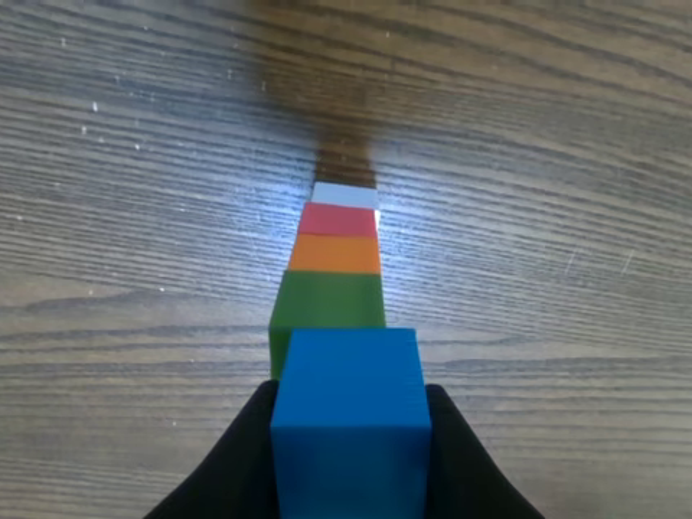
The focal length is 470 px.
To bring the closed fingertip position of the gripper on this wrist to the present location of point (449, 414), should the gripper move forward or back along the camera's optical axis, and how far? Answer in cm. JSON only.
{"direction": "back", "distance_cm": 2.0}

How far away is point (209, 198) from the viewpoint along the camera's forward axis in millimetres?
199

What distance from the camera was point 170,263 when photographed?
21.3 cm

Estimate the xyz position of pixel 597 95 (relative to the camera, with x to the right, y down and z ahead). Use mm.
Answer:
(97, -63, 179)

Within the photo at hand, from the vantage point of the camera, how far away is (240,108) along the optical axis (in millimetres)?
183

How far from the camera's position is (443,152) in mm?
189

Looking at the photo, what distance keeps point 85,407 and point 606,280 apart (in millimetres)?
268

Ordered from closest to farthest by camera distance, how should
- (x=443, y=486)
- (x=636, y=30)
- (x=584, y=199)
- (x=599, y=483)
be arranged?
(x=443, y=486) < (x=636, y=30) < (x=584, y=199) < (x=599, y=483)

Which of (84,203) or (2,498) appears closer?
(84,203)

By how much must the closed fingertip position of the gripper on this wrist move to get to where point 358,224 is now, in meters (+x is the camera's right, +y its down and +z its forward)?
(0.001, -0.043, 0.054)

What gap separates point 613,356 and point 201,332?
20.5 cm

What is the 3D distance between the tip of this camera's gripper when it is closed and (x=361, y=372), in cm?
1.9

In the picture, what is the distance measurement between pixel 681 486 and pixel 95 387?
33.9 cm

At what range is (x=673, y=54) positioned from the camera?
0.570 feet

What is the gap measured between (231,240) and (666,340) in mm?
217

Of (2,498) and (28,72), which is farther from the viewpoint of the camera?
(2,498)

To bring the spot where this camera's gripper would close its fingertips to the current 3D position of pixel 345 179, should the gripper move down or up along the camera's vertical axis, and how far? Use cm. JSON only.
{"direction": "up", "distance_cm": 6.4}

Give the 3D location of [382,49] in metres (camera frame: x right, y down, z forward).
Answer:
(0.014, -0.077, 0.173)

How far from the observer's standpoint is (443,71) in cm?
17.6

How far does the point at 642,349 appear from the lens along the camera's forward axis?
0.231 m

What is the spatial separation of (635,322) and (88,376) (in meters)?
0.273

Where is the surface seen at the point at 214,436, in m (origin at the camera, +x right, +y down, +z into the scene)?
(-0.072, 0.097, 0.258)

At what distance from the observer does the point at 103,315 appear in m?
0.224

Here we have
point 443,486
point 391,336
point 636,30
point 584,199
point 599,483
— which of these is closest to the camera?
point 443,486

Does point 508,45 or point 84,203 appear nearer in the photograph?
point 508,45

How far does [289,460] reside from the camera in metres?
0.076

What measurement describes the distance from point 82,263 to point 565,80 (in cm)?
21.6
